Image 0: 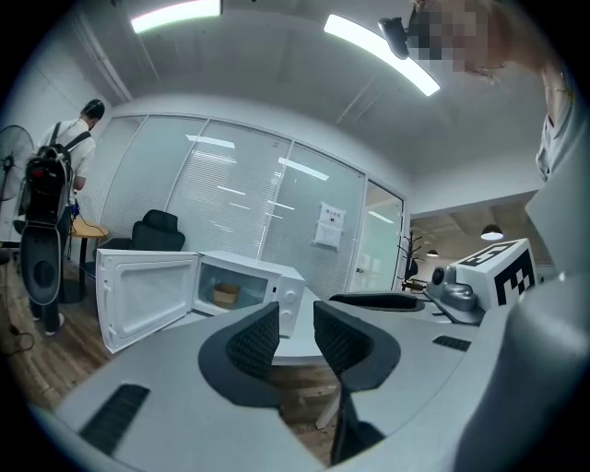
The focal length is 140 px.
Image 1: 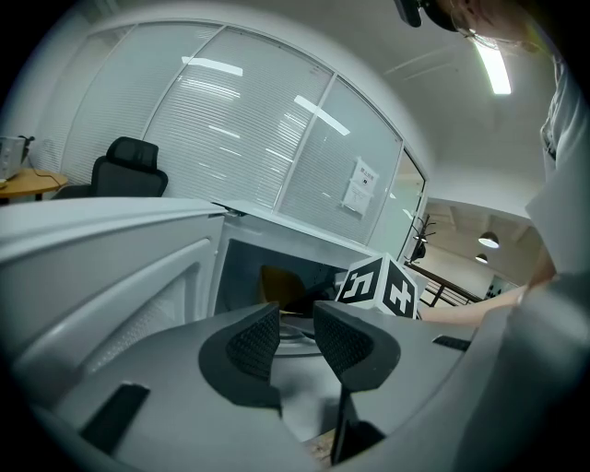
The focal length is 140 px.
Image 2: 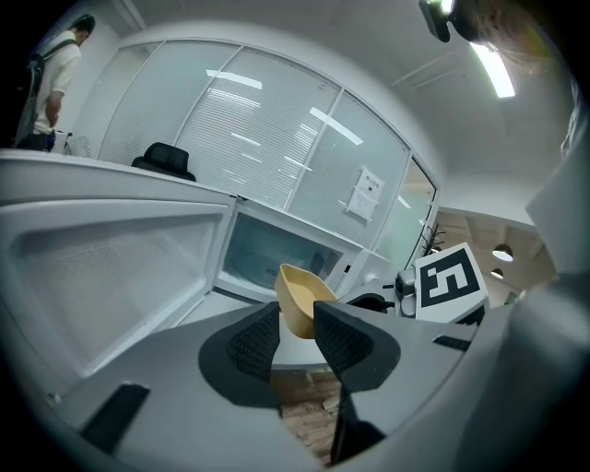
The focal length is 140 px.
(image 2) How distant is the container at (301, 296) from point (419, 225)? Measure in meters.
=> 2.3 meters.
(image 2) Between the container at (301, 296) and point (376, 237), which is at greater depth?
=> Point (376, 237).
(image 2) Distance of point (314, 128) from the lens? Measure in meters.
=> 1.0 meters.
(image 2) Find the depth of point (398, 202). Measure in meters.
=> 1.4 meters.
